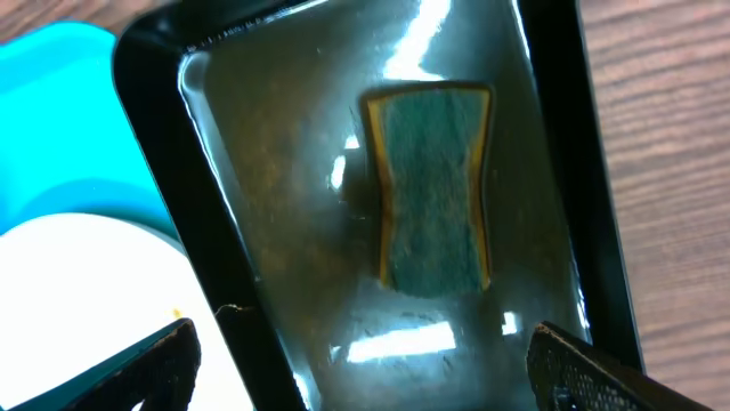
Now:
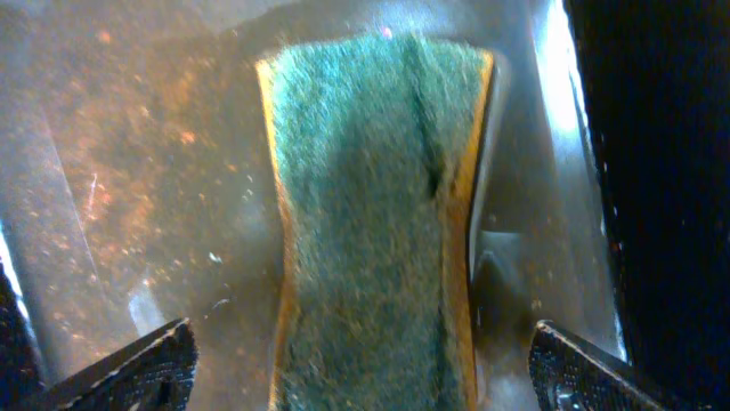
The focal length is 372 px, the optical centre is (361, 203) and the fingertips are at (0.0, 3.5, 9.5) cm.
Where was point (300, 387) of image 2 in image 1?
[398, 260]
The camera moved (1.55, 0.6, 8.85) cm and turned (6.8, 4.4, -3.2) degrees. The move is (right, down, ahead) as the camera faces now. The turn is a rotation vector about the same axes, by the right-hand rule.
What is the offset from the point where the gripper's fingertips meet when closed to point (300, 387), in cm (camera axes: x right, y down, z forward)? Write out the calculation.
In image 1: (398, 260)
Lens distortion: small
Corrected for the turn = (398, 260) rotated by (-6.8, -4.4, 3.2) degrees = (365, 307)
Disparity in y = 307 - 387 = -80 px
Pixels from centre = 307 - 203 = 104 px
Depth = (focal length * move down - pixels from centre * move ahead) / disparity = (372 * 0.6 - 104 * 8.85) / (-80) = (223.2 - 920.4) / (-80) = -697.2 / (-80) = 8.7 cm
Right of the camera = (x - centre x) * depth / focal length = (300 - 361) * 8.7 / 372 = -1.4 cm
Down from the camera = (y - centre y) * depth / focal length = (387 - 203) * 8.7 / 372 = 4.3 cm
Offset = (right, down, depth) - fingertips = (-1.4, 4.3, 8.7) - (0.0, 3.5, 9.5) = (-1.4, 0.8, -0.8) cm
Is that point where the fingertips would close? yes
